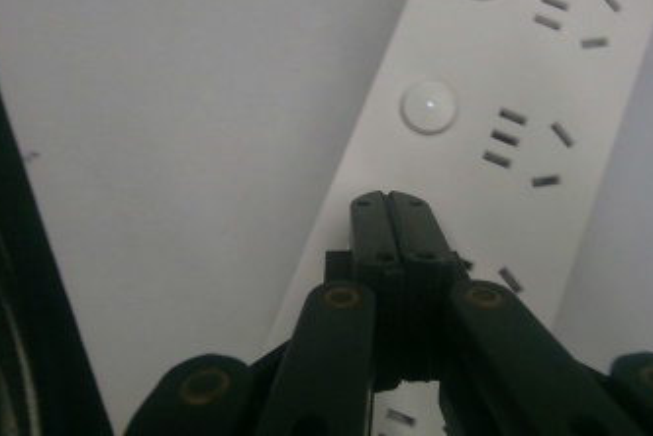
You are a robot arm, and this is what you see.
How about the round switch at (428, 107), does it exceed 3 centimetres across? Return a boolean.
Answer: False
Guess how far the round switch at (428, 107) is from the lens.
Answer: ~11.4 centimetres.
